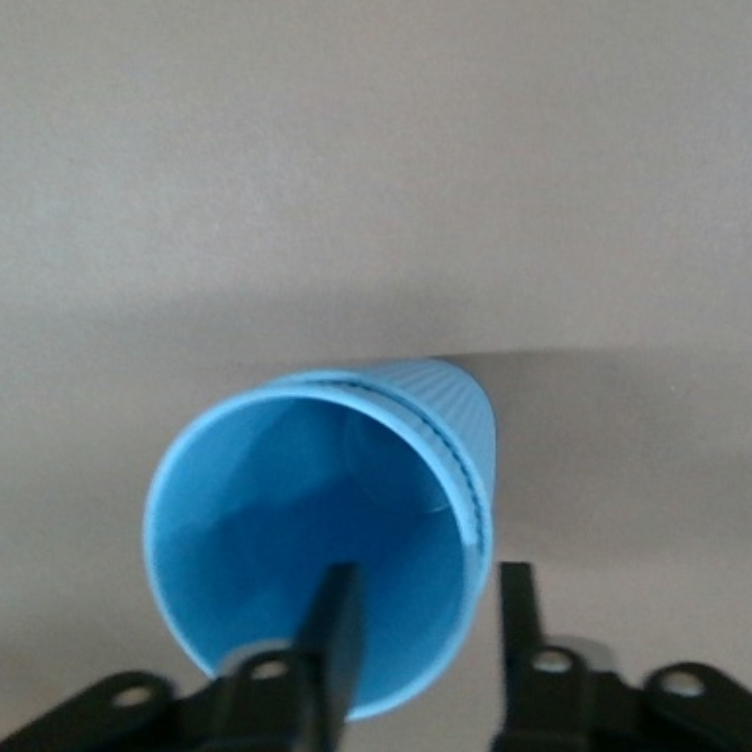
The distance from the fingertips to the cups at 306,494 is 100 mm.
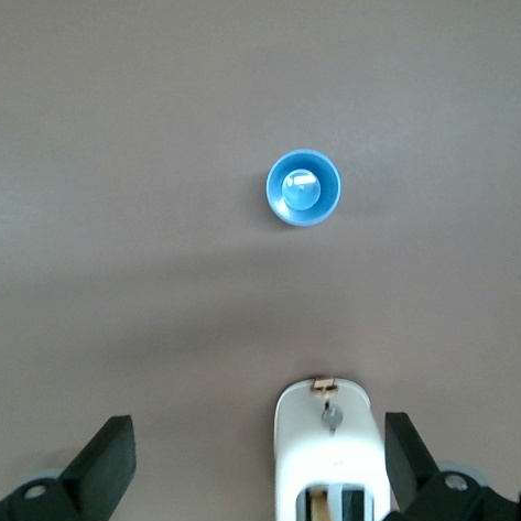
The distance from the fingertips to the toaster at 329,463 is 333 mm.
